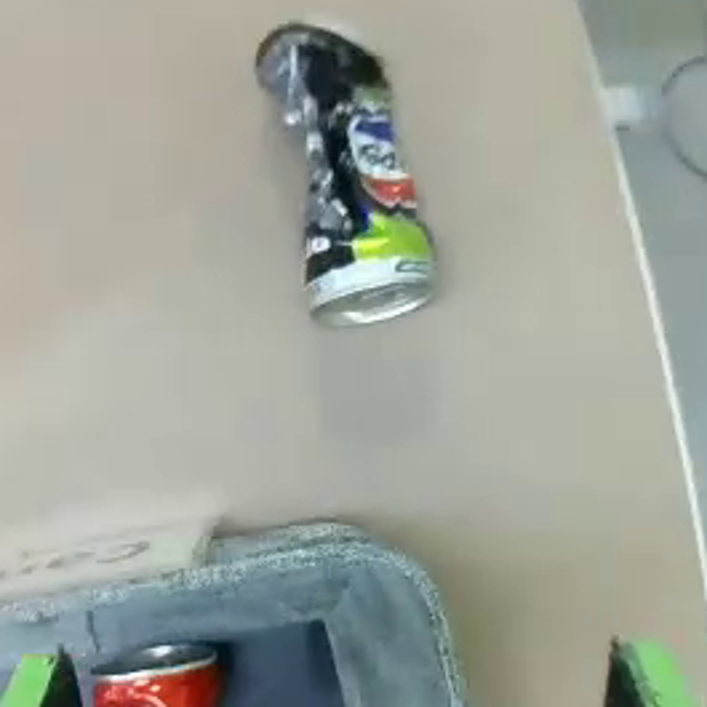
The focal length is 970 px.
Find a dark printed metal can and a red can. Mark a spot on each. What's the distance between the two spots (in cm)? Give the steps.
Dark printed metal can: pixel (369, 244), depth: about 36.9 cm
Red can: pixel (156, 692), depth: about 35.7 cm
Gap in the image plane: about 19.0 cm
Depth gap = 36.9 - 35.7 = 1.2 cm
Distance = sqrt(gap in the image plane^2 + depth gap^2) = sqrt(19.0^2 + 1.2^2) = 19.0 cm
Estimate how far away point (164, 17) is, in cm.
43.7
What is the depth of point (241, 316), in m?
0.424
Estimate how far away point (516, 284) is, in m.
0.424
